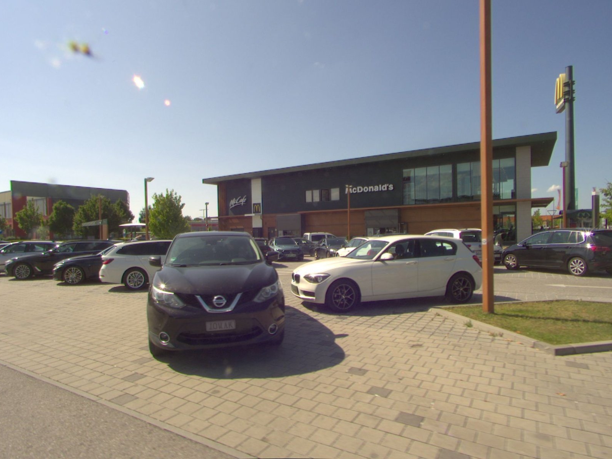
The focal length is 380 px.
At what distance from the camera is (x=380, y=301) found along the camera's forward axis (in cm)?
767

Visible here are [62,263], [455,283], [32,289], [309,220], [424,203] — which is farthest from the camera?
[309,220]

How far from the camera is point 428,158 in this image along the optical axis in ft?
129

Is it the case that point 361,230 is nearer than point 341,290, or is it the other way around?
point 341,290

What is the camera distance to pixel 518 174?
35.5 meters

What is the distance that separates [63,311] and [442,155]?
36.1m

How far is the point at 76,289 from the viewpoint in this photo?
1104cm

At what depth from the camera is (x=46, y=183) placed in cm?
7124

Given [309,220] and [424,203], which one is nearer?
[424,203]

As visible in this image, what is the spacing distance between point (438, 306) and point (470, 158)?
33.3m

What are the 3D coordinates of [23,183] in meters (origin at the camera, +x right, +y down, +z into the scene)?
(-53.10, -8.40, 67.77)

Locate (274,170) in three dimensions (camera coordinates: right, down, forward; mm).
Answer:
(-3971, -7084, 46681)

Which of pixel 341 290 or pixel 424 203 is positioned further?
pixel 424 203

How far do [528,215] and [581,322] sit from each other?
32.9 m

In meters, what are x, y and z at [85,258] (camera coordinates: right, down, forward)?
(-7.62, 0.97, 12.56)

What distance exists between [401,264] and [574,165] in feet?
163

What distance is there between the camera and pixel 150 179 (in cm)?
2748

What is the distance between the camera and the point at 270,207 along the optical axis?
49192 mm

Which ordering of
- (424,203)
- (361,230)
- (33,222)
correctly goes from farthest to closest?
(33,222)
(361,230)
(424,203)

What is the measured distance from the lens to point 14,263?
14.1 m

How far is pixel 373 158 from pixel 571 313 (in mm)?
34618

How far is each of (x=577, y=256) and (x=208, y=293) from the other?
13349 mm

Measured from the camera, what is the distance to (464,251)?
8404mm
